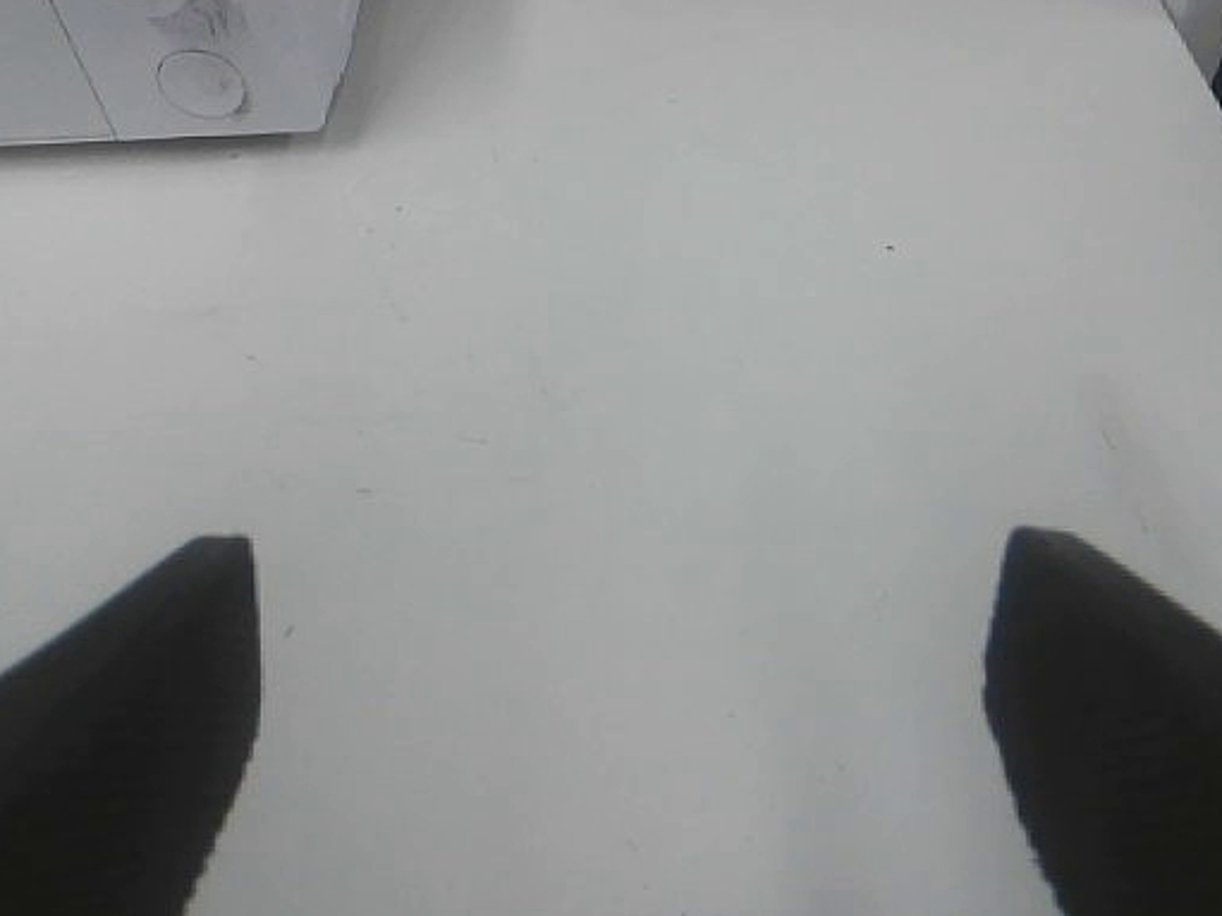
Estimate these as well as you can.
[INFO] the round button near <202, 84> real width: 4 centimeters.
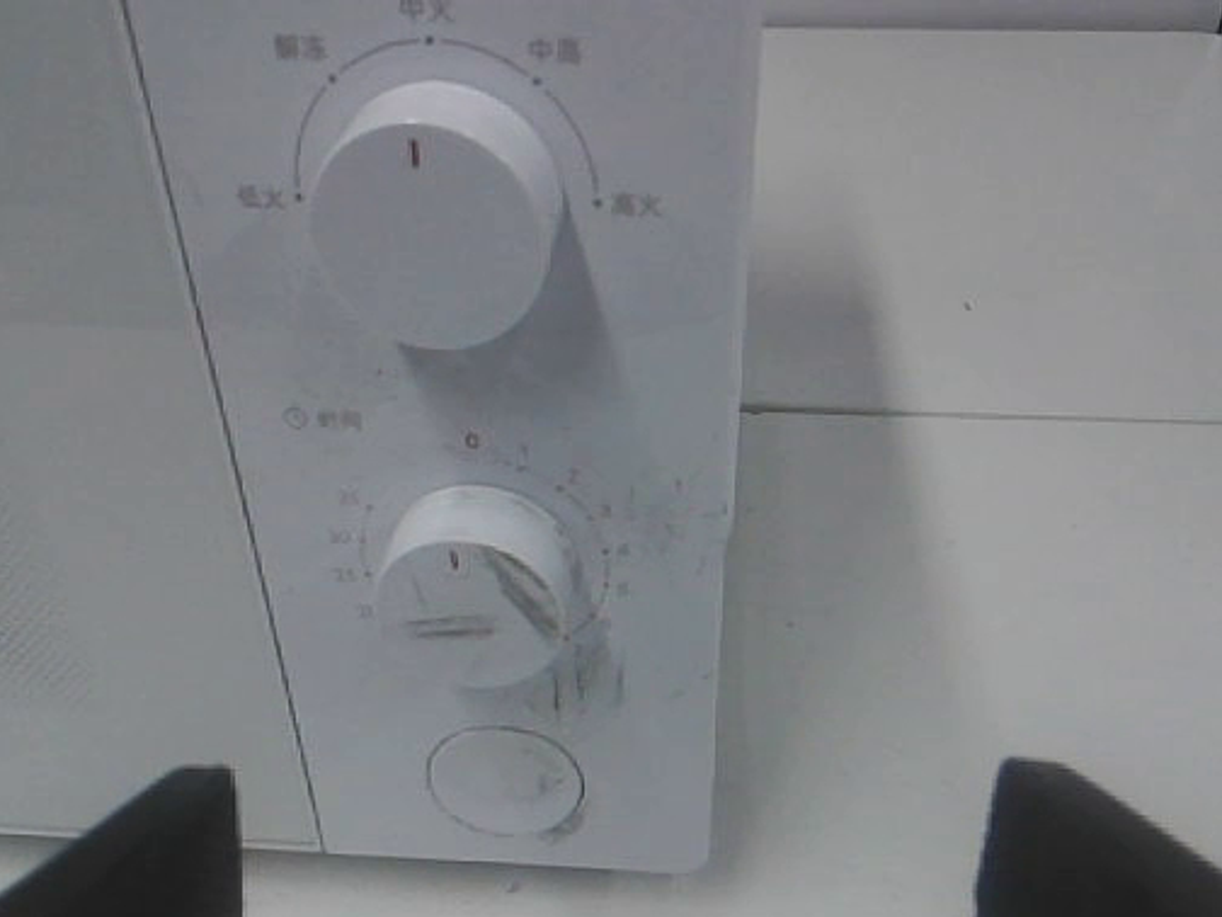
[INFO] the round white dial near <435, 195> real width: 4 centimeters.
